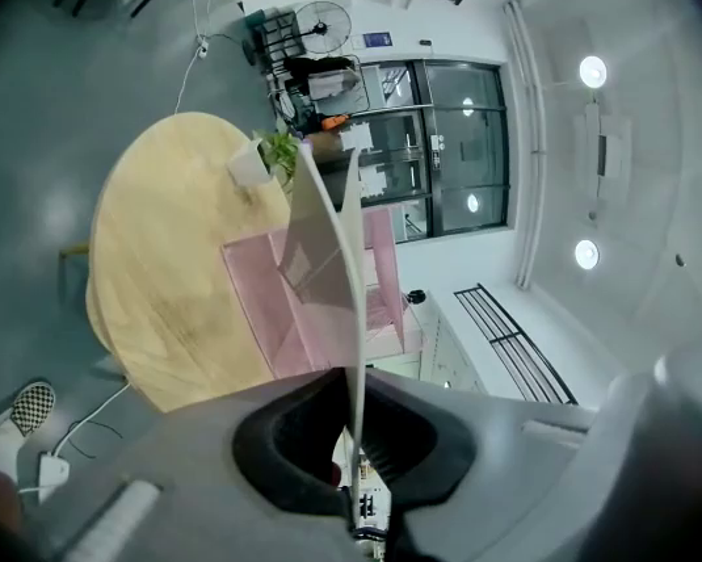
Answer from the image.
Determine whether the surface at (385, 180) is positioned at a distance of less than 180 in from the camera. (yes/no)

Yes.

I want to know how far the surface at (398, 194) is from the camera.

~3551 mm.

